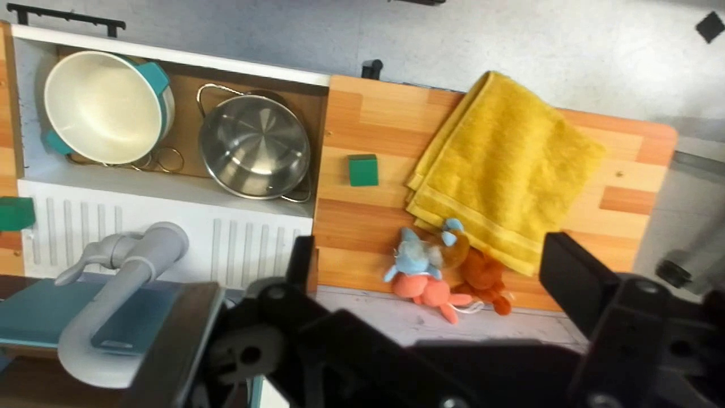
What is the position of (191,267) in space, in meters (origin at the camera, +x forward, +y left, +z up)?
(0.492, 0.201, -0.074)

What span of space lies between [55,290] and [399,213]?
361 mm

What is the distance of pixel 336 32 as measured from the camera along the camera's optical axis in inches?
37.50

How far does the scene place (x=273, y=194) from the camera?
0.513 m

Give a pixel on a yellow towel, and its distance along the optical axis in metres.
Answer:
[504,170], 0.452 metres

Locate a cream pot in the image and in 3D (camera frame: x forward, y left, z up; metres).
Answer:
(102, 107), at (0.515, 0.322, 0.120)

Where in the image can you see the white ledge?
[204,232]

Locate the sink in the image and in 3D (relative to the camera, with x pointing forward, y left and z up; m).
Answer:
[45,314], at (0.369, 0.281, -0.097)

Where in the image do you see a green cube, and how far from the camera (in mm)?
[363, 171], 452 mm

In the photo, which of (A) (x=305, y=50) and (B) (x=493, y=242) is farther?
(A) (x=305, y=50)

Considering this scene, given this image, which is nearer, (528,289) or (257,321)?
(257,321)

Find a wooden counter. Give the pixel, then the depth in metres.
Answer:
(362, 226), 0.485 metres

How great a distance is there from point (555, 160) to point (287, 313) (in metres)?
0.430

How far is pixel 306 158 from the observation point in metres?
0.507

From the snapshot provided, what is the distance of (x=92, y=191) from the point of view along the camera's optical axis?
0.461m

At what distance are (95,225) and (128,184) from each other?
5.8 cm

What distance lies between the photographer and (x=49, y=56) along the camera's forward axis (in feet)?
1.565

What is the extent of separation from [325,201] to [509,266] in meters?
0.224

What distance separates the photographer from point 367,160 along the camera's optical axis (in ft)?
1.467

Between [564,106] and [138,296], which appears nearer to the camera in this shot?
[138,296]

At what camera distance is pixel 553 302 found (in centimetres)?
52.1

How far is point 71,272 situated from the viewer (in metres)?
0.415

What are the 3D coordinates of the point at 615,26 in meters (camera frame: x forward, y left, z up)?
(0.967, -0.590, 0.414)
